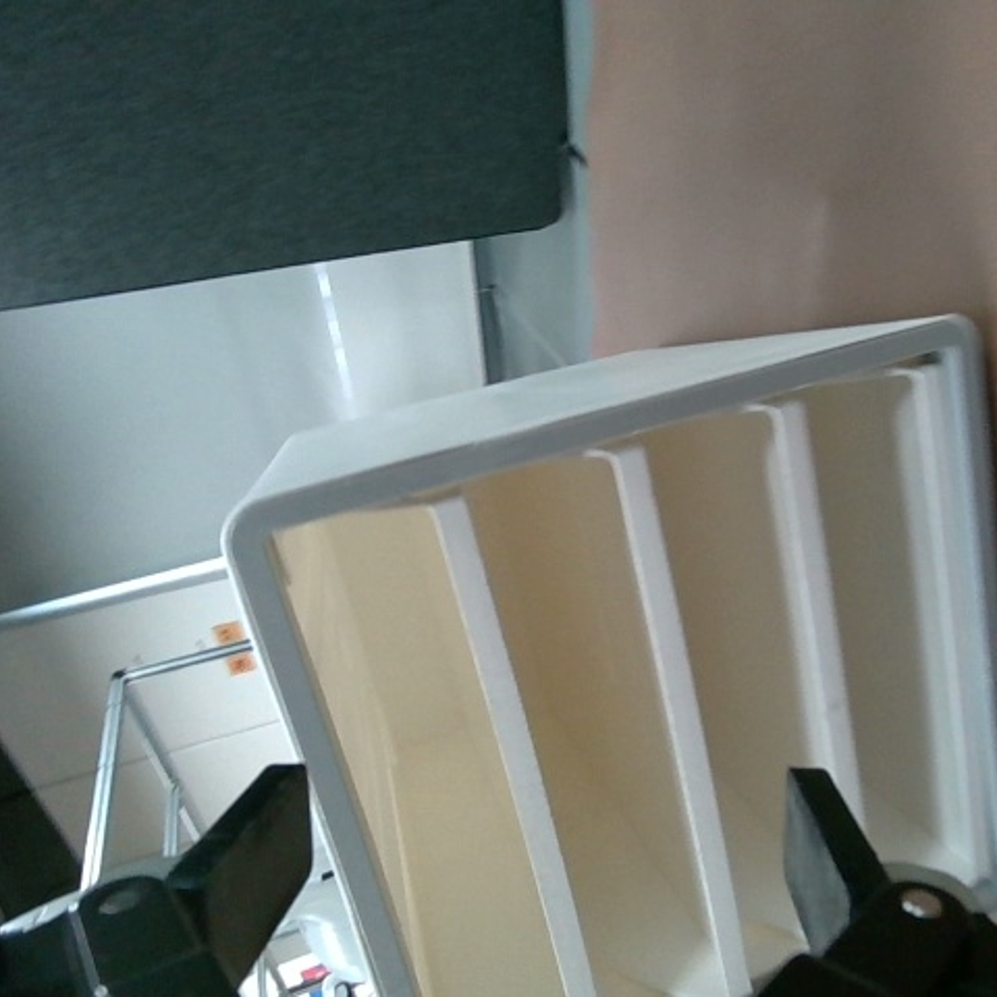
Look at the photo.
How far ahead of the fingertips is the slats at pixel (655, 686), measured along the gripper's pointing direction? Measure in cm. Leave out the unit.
16
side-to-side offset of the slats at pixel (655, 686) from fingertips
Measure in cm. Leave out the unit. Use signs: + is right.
3
